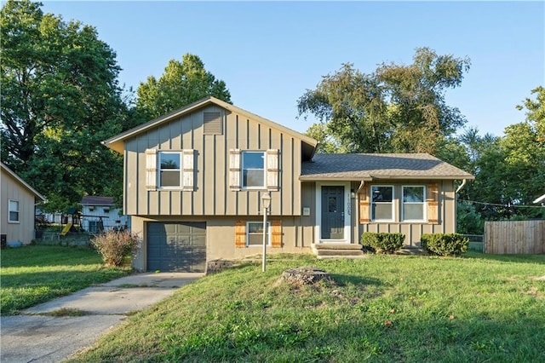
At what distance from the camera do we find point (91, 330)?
609 centimetres

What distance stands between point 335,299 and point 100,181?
59.8 ft

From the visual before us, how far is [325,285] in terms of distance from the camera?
689 cm

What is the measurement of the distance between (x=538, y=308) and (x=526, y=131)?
2286 cm

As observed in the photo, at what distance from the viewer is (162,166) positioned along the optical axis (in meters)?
13.4

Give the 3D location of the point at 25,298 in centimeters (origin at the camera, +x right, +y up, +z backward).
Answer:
(-487, -230, -799)

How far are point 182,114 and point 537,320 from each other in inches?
436

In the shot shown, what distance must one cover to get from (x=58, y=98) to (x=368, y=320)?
63.4 feet

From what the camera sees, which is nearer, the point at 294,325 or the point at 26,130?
the point at 294,325

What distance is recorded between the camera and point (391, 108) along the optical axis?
26.9 m

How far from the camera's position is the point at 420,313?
18.1 ft

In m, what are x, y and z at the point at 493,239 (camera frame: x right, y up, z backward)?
(9.89, -2.61, -18.19)

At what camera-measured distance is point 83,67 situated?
2111 centimetres

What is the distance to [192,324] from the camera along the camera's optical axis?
5430mm

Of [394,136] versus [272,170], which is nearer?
[272,170]

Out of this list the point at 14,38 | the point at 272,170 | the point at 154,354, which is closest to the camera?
the point at 154,354

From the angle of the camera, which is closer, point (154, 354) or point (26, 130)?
point (154, 354)

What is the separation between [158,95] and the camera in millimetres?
28625

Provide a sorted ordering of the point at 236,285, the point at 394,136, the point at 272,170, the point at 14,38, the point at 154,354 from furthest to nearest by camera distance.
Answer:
the point at 394,136 → the point at 14,38 → the point at 272,170 → the point at 236,285 → the point at 154,354

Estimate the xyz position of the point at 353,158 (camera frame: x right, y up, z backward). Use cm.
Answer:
(323, 93, -1616)

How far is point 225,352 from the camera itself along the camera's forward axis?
4.44m

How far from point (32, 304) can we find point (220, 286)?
3.66 meters

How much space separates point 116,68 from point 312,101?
12.6m
